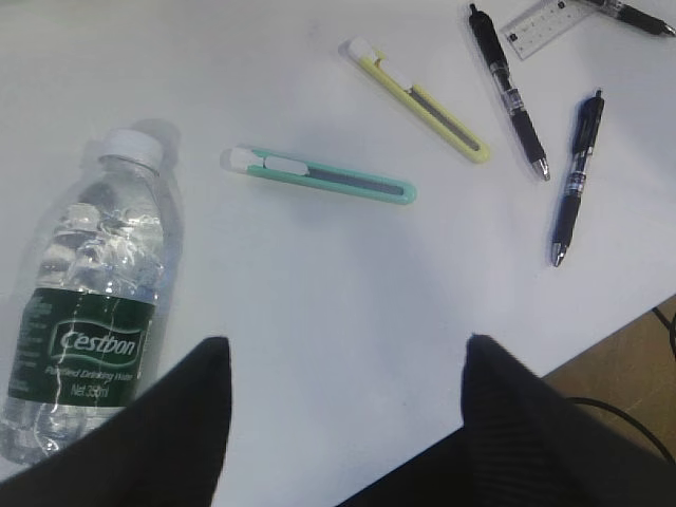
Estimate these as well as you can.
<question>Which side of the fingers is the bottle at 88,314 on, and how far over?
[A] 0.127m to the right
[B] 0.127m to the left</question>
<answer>B</answer>
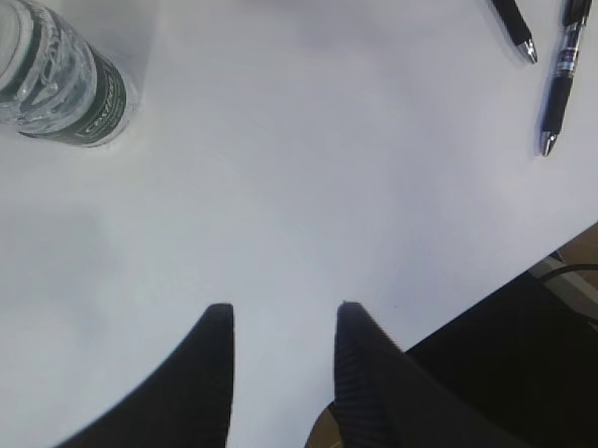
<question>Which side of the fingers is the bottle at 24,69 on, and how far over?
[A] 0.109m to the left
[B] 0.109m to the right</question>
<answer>A</answer>
